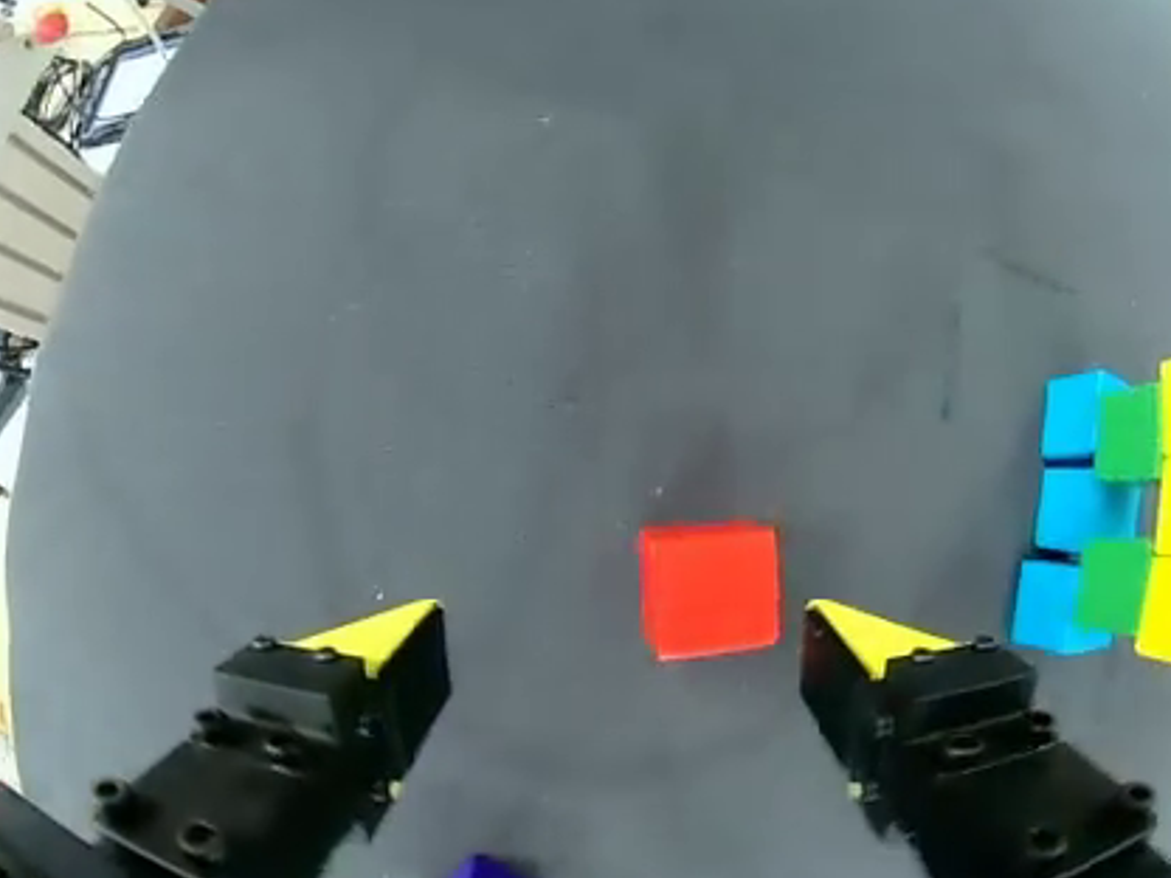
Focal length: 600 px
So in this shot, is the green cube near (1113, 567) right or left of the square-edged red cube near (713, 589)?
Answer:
right
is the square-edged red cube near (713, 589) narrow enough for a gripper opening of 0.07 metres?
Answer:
yes
